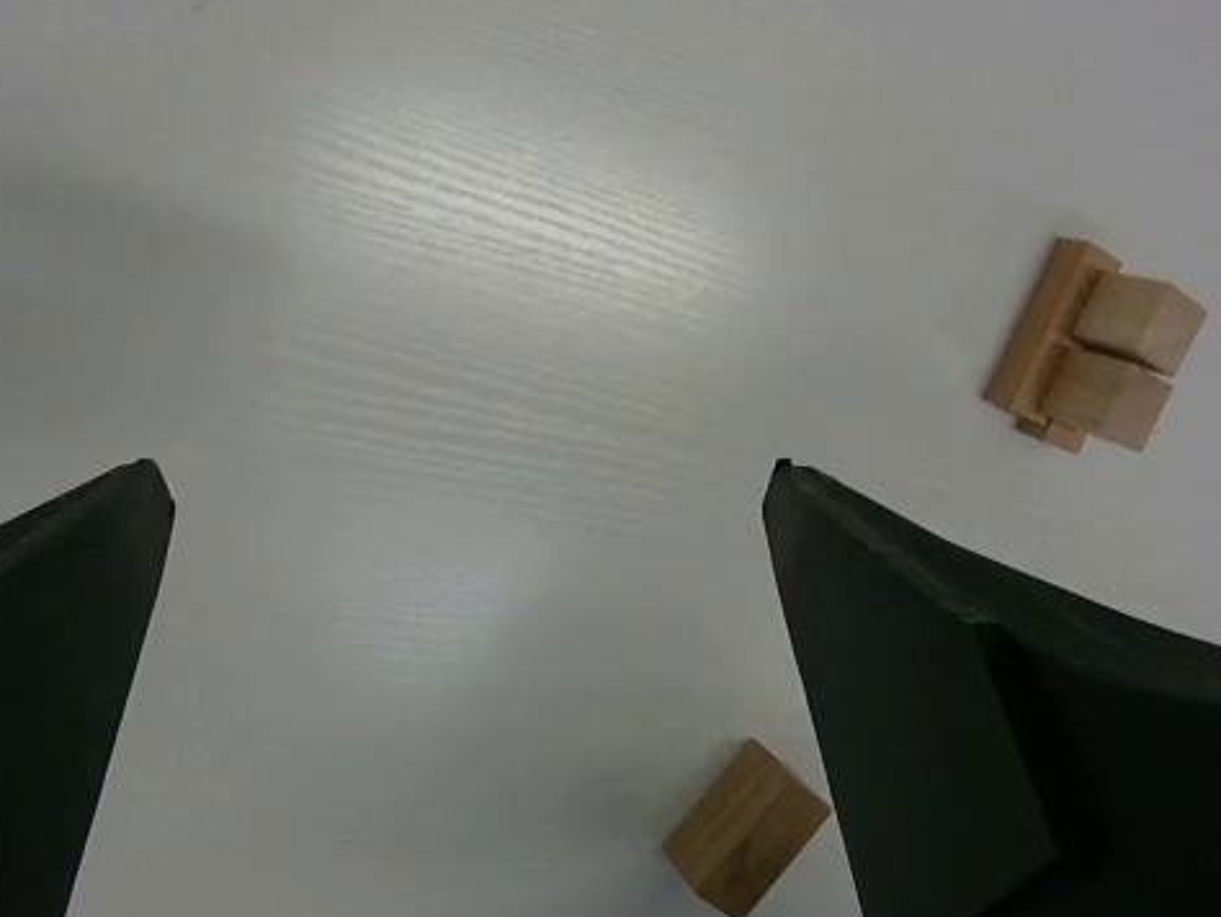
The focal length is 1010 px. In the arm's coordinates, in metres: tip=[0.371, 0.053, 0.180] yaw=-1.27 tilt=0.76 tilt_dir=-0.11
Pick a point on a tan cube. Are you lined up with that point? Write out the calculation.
Tan cube: pixel (758, 817)
Going straight down, the gripper lands at: (277, 319)
Error right in the picture: about 0.175 m
Error up in the picture: about -0.207 m
Picture right, in the arm's axes = (cos(yaw), sin(yaw)) = (cos(-1.27), sin(-1.27)) = (0.296, -0.955)
Picture up, in the arm's axes = (-sin(yaw), cos(yaw)) = (0.955, 0.296)
Move = error right * picture right + error up * picture up = 0.175 * (0.296, -0.955) + (-0.207) * (0.955, 0.296) = (-0.146, -0.228) m
Goal = tip + move = (0.371, 0.053) + (-0.146, -0.228) = (0.225, -0.175) m
Distance to move = sqrt((-0.146)^2 + (-0.228)^2) = 0.271 m
Lined up (within 0.02 m)? 0.271 >= 0.02, so no
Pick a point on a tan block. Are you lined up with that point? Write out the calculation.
Tan block: pixel (1101, 395)
Going straight down, the gripper lands at: (277, 319)
Error right in the picture: about 0.314 m
Error up in the picture: about -0.044 m
Picture right, in the arm's axes = (cos(yaw), sin(yaw)) = (cos(-1.27), sin(-1.27)) = (0.296, -0.955)
Picture up, in the arm's axes = (-sin(yaw), cos(yaw)) = (0.955, 0.296)
Move = error right * picture right + error up * picture up = 0.314 * (0.296, -0.955) + (-0.044) * (0.955, 0.296) = (0.051, -0.313) m
Goal = tip + move = (0.371, 0.053) + (0.051, -0.313) = (0.422, -0.260) m
Distance to move = sqrt(0.051^2 + (-0.313)^2) = 0.317 m
Lined up (within 0.02 m)? 0.317 >= 0.02, so no
